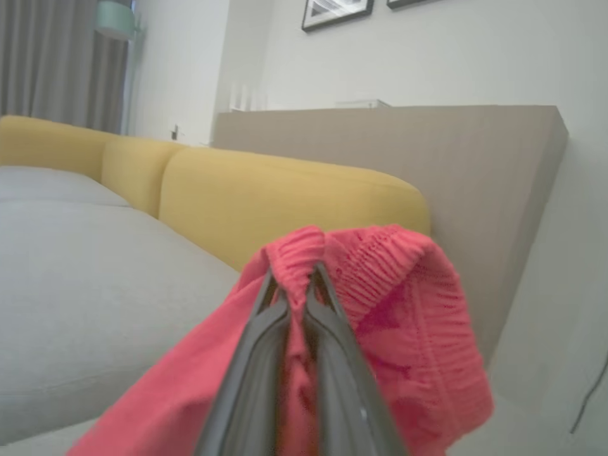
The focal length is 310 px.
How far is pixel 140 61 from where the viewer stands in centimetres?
270.4

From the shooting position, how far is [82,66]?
108.36 inches

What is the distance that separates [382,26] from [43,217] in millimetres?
1412

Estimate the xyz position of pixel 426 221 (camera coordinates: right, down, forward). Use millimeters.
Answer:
(305, -14, 781)

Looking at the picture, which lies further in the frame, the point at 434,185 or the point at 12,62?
the point at 12,62

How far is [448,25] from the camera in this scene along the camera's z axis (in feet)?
3.590

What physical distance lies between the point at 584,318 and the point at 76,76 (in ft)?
12.349

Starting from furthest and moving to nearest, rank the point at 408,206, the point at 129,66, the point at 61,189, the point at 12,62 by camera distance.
the point at 129,66, the point at 12,62, the point at 61,189, the point at 408,206

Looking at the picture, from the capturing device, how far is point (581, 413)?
2.435 ft

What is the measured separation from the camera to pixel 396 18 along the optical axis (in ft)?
4.101

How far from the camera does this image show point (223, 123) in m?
1.658

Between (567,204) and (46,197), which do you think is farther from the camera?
(46,197)

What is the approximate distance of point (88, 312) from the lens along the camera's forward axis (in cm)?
45.6

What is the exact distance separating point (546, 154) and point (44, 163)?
106.40 inches

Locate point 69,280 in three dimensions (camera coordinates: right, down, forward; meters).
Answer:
(-0.422, 0.095, 0.533)

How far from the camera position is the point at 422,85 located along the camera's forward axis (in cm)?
115.5

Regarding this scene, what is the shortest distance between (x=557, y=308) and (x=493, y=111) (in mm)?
535

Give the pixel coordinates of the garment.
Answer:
[396, 297]
